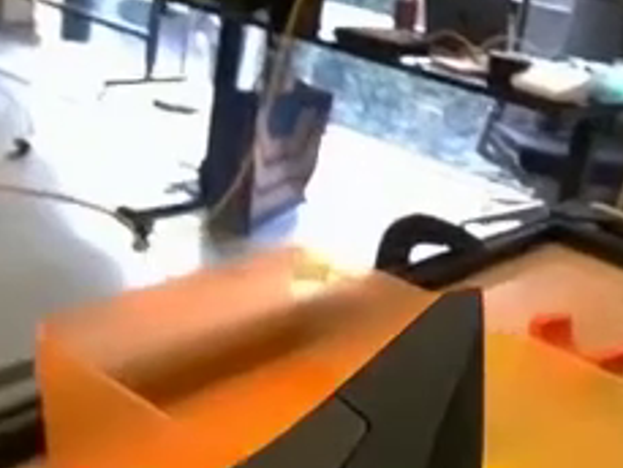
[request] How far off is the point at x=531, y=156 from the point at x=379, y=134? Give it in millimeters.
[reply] 1029mm.
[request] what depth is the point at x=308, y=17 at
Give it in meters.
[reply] 2.40m.
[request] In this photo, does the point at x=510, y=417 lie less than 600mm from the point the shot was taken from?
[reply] Yes.
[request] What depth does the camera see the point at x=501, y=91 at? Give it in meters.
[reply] 2.06m.
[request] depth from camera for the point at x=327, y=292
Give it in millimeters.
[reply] 519mm.
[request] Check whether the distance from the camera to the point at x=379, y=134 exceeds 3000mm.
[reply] Yes.
